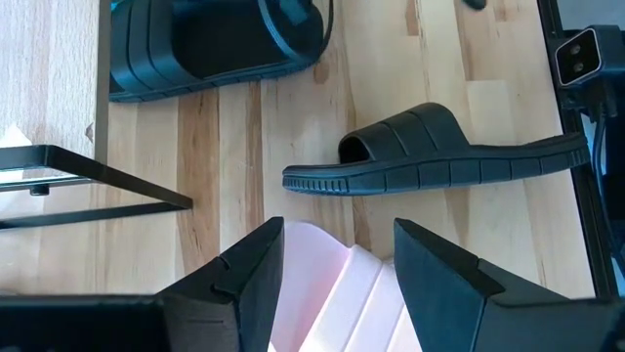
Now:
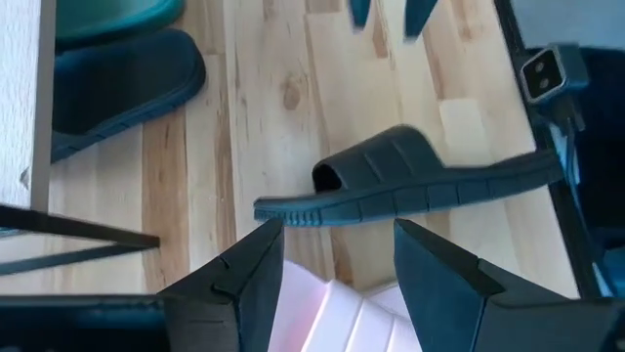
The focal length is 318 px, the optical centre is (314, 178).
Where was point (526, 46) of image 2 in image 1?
[564, 29]
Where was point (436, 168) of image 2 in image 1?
[460, 145]
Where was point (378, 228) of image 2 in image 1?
[396, 200]
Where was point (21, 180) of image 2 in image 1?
[87, 134]
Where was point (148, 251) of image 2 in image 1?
[182, 212]
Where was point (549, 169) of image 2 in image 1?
[573, 153]
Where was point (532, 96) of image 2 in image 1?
[564, 80]
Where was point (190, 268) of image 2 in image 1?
[220, 229]
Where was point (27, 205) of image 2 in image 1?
[92, 157]
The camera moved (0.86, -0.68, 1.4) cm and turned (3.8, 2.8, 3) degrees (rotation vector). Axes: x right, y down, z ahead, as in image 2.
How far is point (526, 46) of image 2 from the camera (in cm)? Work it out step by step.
In image 1: (564, 29)
Lens distortion: small
Without the rotation = (564, 29) rotated by (-3.8, -2.8, -3) degrees = (526, 47)
Disparity in y = 47 - 46 = 1 px, too small to triangulate
Depth: about 35.0 cm
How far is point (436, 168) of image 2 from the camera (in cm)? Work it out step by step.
In image 1: (460, 145)
Lens distortion: small
Without the rotation = (460, 145) rotated by (-3.8, -2.8, -3) degrees = (440, 160)
Disparity in y = 160 - 168 = -8 px, too small to triangulate
Depth: about 21.7 cm
